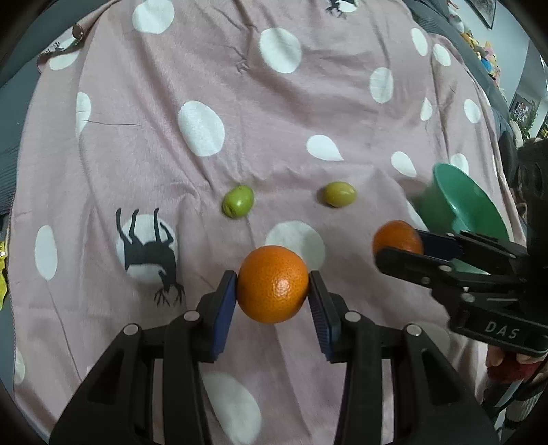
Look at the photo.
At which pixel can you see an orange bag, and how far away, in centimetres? This photo doesn't show any orange bag.
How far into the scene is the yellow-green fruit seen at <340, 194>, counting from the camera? 25.8 centimetres, roughly.
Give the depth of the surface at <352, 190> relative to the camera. Estimated at 26.2 centimetres.
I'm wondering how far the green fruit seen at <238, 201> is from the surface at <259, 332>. approx 14.0 centimetres
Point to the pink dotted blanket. <240, 120>
